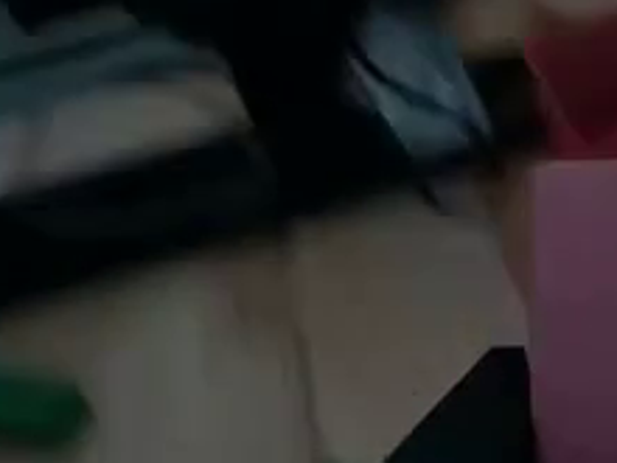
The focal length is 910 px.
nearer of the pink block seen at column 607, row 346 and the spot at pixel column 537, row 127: the pink block seen at column 607, row 346
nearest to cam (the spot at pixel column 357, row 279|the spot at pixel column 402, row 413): the spot at pixel column 402, row 413
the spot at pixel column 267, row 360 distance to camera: 39.3 centimeters
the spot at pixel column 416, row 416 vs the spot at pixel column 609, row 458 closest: the spot at pixel column 609, row 458
